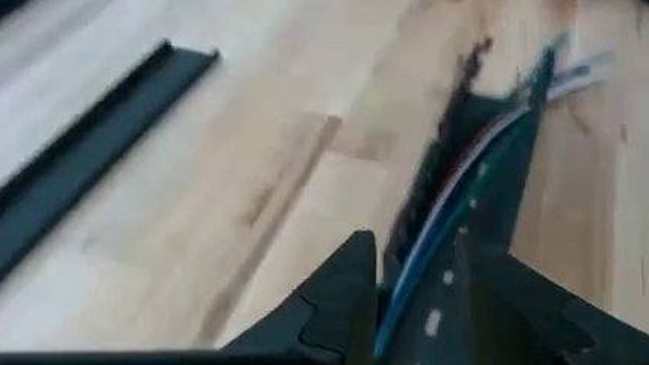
what is distance of pixel (200, 218) to the camera
Give it in cm. Just the number.
30.4
Could you estimate how far pixel (566, 232) is from the camera in cm? Just the number.
25.7
Relative to the camera, is pixel (61, 173) nearer than pixel (393, 243)?
no
